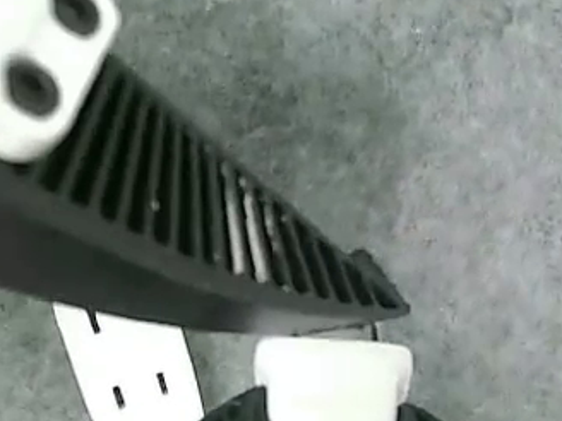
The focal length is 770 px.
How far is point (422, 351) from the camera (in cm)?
25.7
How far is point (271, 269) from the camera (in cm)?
9.6
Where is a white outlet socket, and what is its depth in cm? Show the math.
Location: (125, 377)
Opposite edges: (78, 388), (187, 352)
Apparent size = √((187 − 78)² + (388 − 352)²) = 115 px
True size ≈ 2.9 cm
Distance from the camera = focal length × true size ÷ apparent size = 770 × 2.9 ÷ 115 = 19.4 cm
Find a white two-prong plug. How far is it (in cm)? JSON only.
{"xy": [326, 411], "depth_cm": 11.4}
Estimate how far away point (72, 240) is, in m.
0.07
